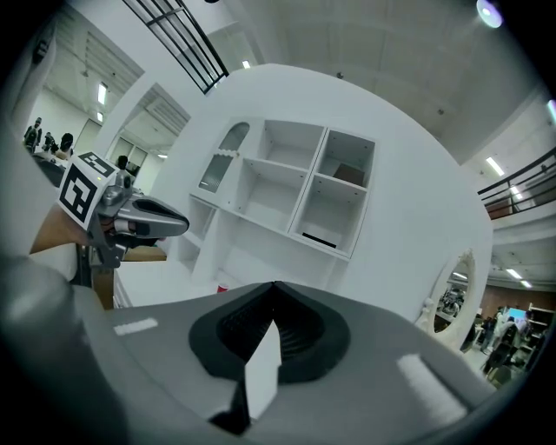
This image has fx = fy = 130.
Depth reading at the spot at (166, 167)? -> 1384 millimetres
Please compute the straight-line distance between the spot at (246, 108) and the spot at (231, 215). -> 1278 millimetres
Quick check: how far is the spot at (354, 278) from the spot at (168, 202)? -> 1798 millimetres
Judging by depth only, is the spot at (181, 239) nearer to the viewer than the spot at (168, 202)? -> Yes
The spot at (246, 108) and the spot at (231, 215): which of them is farther from the lens? -> The spot at (246, 108)
How much distance separates the camera from the spot at (354, 278)? -> 670 millimetres
How far is the spot at (296, 248) from me, looking through this camera? -> 802 millimetres
I'm wondering how far the spot at (296, 248) is from the spot at (166, 167). -> 1908 millimetres
